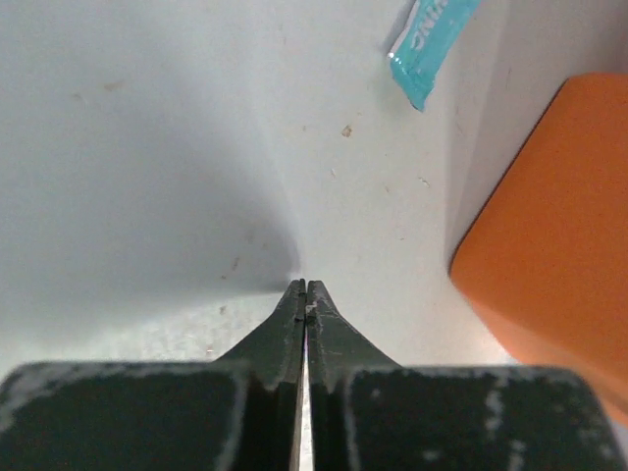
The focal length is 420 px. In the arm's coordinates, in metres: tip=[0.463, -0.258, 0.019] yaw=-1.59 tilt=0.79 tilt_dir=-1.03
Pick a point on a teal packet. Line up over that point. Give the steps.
Teal packet: pixel (437, 31)
Spot straight below the gripper: (297, 284)
Gap right in the picture ≈ 0.058 m
Gap up in the picture ≈ 0.081 m
Picture right, in the arm's axes = (cos(yaw), sin(yaw)) = (cos(-1.59), sin(-1.59)) = (-0.019, -1.000)
Picture up, in the arm's axes = (-sin(yaw), cos(yaw)) = (1.000, -0.019)
Move = gap right × picture right + gap up × picture up = 0.058 × (-0.019, -1.000) + 0.081 × (1.000, -0.019) = (0.080, -0.060) m
Target = tip + move = (0.463, -0.258) + (0.080, -0.060) = (0.543, -0.318) m
Distance to move = √(0.080² + (-0.060)²) = 0.100 m
Already lined up (within 0.02 m)? 0.100 ≥ 0.02, so no
